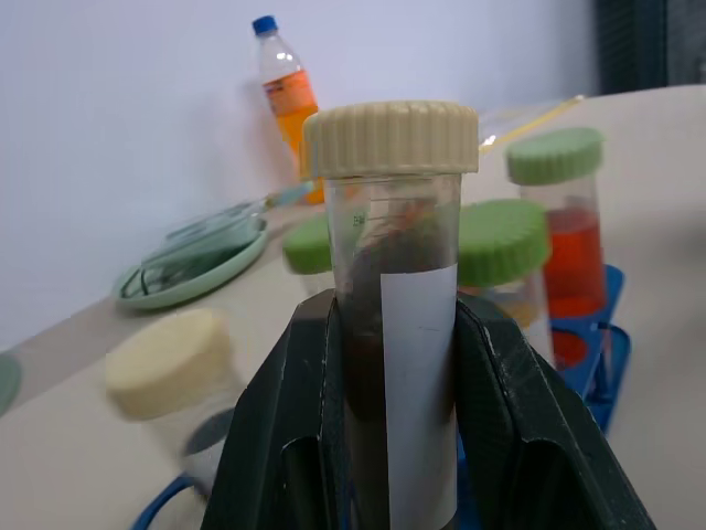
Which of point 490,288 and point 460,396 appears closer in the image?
point 460,396

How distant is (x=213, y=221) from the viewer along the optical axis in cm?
54.1

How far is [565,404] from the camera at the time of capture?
0.204 feet

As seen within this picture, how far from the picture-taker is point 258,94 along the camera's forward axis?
0.643 meters

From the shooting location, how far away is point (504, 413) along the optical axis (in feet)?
0.201

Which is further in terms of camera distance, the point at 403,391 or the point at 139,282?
the point at 139,282

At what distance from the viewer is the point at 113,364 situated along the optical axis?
0.385ft

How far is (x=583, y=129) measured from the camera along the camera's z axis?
0.539ft

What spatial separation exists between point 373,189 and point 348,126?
1.1 cm

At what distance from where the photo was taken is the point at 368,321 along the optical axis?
0.079 m

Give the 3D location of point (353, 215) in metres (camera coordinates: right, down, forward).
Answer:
(0.000, -0.009, 0.077)

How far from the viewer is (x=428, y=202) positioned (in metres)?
0.075

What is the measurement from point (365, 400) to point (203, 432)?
64mm

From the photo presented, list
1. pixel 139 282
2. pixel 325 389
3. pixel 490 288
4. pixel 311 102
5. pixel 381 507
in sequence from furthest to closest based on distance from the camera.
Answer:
1. pixel 311 102
2. pixel 139 282
3. pixel 490 288
4. pixel 381 507
5. pixel 325 389

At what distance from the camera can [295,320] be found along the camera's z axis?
79 millimetres

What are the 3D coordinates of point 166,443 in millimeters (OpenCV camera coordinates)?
(-54, 50, 123)

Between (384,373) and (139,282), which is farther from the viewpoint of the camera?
(139,282)

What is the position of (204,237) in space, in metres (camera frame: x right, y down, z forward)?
(-0.165, -0.033, 0.477)

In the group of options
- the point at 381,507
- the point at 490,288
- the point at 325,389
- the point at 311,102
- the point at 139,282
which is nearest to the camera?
the point at 325,389

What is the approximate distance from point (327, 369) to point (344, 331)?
1.6 centimetres

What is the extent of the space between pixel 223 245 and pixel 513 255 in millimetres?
404

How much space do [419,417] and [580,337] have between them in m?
0.119
